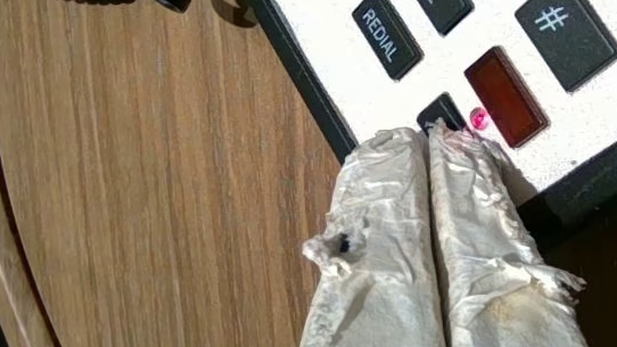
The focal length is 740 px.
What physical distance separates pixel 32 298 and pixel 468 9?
0.207 m

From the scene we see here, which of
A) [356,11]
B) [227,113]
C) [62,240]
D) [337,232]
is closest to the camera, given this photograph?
[337,232]

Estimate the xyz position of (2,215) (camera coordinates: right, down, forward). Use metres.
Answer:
(-0.111, 0.015, 0.277)

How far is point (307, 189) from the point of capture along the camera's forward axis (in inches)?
7.51

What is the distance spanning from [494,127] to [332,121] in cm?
3.5

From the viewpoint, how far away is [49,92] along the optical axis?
10.20 inches

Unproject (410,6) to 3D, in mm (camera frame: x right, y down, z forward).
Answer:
(17, -28, 125)

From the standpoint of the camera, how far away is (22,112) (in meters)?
0.271

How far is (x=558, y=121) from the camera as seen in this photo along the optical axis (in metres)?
0.110

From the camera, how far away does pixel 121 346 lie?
24.3cm

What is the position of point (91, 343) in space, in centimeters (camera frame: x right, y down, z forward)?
(-7.2, 5.7, 25.2)

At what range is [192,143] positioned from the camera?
0.216 metres

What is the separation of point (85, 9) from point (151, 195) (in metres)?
0.064

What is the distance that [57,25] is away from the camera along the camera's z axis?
0.829 ft

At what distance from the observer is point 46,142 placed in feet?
0.864

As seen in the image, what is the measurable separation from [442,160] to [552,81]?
2.0cm

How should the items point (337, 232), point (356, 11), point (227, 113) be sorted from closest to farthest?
1. point (337, 232)
2. point (356, 11)
3. point (227, 113)

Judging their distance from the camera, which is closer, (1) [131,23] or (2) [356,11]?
(2) [356,11]

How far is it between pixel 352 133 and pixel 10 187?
0.588 feet

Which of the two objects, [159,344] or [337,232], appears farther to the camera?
[159,344]

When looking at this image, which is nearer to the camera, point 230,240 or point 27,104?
point 230,240

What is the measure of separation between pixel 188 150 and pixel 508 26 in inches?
4.91

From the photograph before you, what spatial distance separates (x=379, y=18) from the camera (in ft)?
0.425
